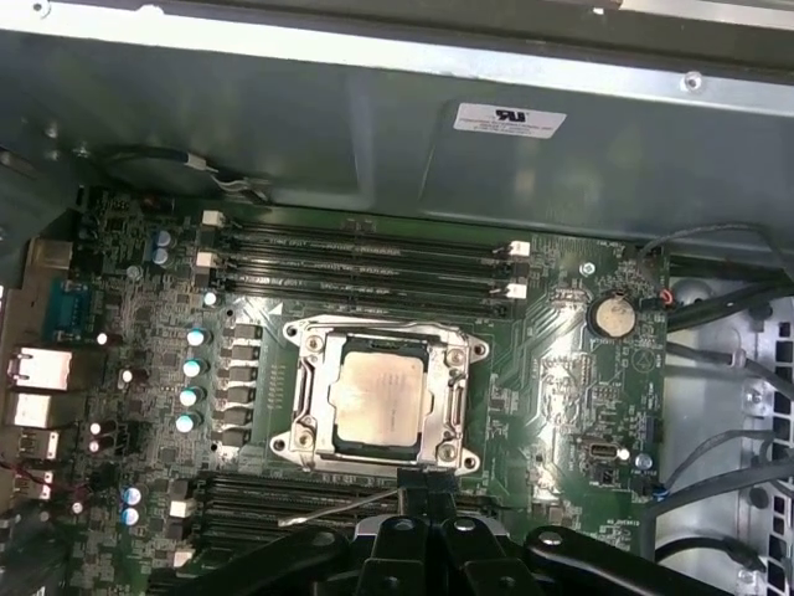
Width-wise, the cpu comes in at 1.8 in.
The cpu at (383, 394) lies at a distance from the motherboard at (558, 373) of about 3.6 in.
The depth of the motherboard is 9.9 in.
